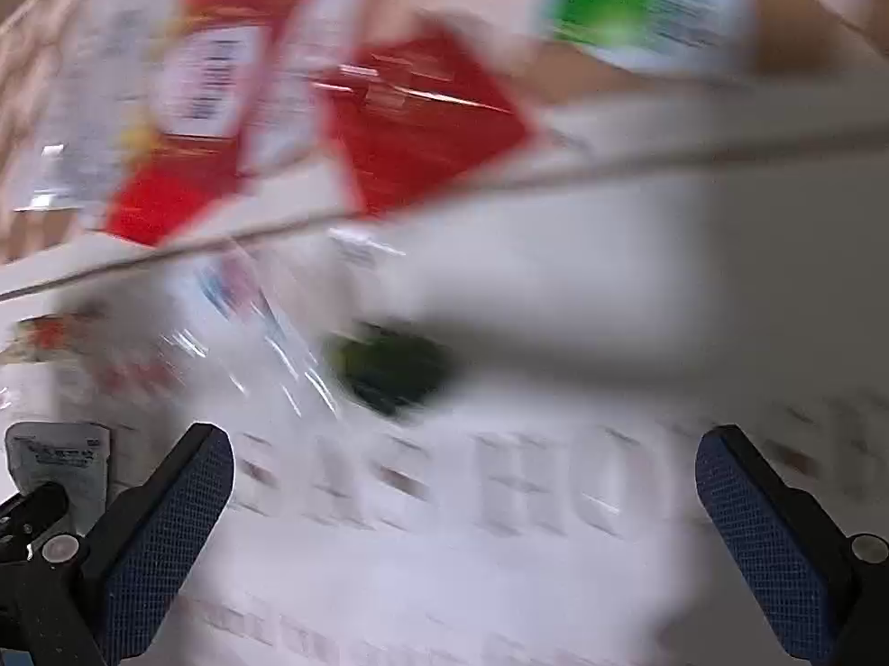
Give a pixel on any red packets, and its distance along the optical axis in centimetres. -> [405, 119], 18.2 cm
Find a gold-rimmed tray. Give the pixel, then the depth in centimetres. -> This image doesn't seem to have a gold-rimmed tray in it.
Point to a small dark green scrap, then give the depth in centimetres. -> [391, 371], 16.7 cm
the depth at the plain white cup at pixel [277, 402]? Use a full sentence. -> There isn't a plain white cup in this view.
